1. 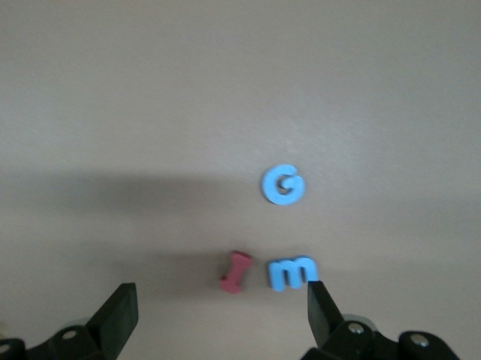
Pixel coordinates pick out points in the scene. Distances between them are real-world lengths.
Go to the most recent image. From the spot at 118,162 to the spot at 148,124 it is four centimetres.
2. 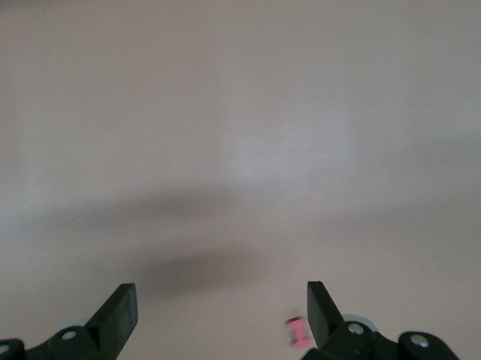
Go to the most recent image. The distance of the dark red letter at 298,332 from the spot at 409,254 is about fifteen centimetres.
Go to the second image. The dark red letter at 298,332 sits thirty-two centimetres from the camera.
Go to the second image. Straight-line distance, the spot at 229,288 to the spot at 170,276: seven centimetres.
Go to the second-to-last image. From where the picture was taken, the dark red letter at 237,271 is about twenty-three centimetres away.
